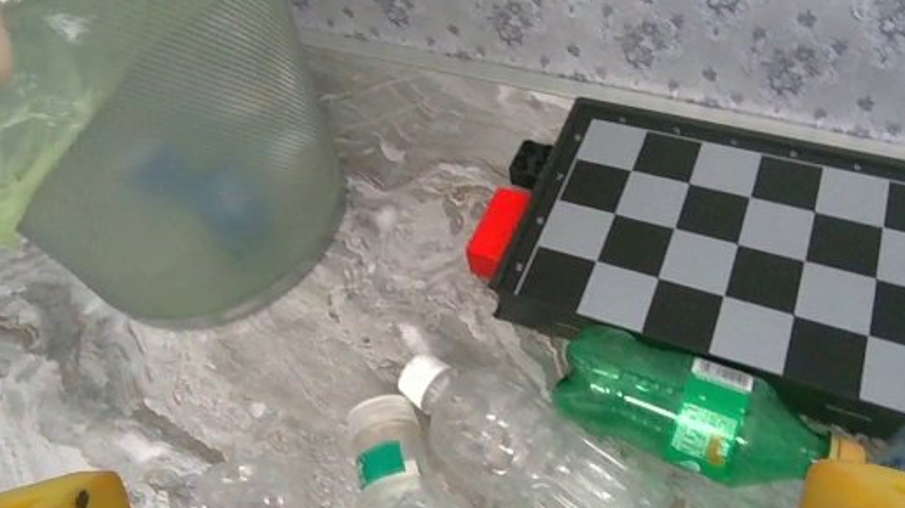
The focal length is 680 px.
In the image, does the small red block at pixel (497, 227) appear to the left of the gripper? (Y/N) -> N
Which is positioned farther from the gripper's fingertips, the bottle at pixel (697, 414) or the checkerboard at pixel (842, 274)? -> the checkerboard
